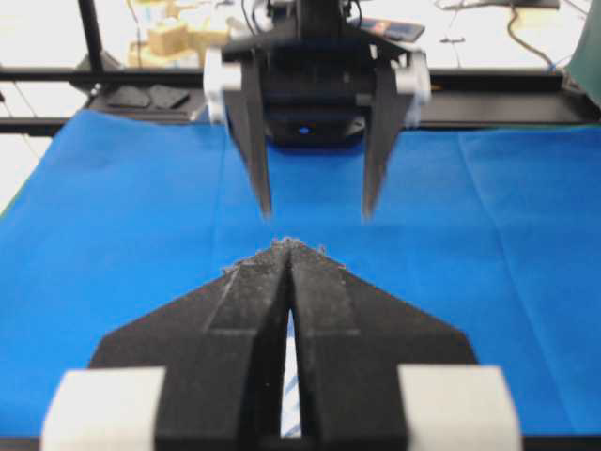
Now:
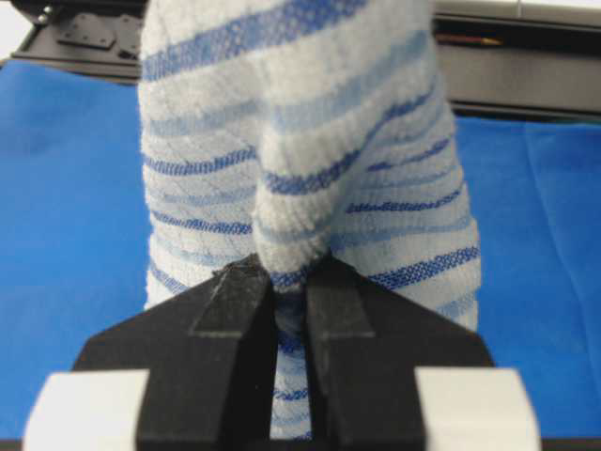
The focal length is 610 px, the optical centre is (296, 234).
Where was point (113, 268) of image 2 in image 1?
[163, 228]
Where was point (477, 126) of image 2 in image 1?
[423, 136]
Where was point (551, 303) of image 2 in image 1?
[478, 233]
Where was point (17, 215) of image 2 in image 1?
[91, 203]
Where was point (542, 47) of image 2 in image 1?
[473, 88]
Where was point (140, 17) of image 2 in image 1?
[169, 86]
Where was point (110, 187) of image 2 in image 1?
[156, 184]
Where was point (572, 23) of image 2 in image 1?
[494, 70]
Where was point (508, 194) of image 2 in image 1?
[447, 175]
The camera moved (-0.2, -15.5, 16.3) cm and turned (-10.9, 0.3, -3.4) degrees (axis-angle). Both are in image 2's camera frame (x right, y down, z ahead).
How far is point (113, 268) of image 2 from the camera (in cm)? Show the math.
Match in image 1: (163, 228)
Lens distortion: small
Without the rotation = (163, 228) rotated by (10.9, -0.3, 3.4) degrees = (161, 102)
Parallax in y = 102 - 268 = -166 px
Pixels from centre = 102 - 234 = -132 px
Depth = (focal length * move down - pixels from centre * move ahead) / parallax = (610 * (-15.5) - (-132) * 16.3) / (-166) = (-9455 - (-2151.6)) / (-166) = -7303.4 / (-166) = 44.0 cm
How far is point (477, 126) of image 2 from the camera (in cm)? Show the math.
Match in image 1: (423, 136)
Lens distortion: small
Without the rotation = (423, 136) rotated by (10.9, -0.3, 3.4) degrees = (435, 20)
Parallax in y = 20 - 126 = -106 px
Pixels from centre = 20 - 234 = -214 px
Depth = (focal length * move down - pixels from centre * move ahead) / parallax = (610 * (-15.5) - (-214) * 16.3) / (-106) = (-9455 - (-3488.2)) / (-106) = -5966.8 / (-106) = 56.3 cm
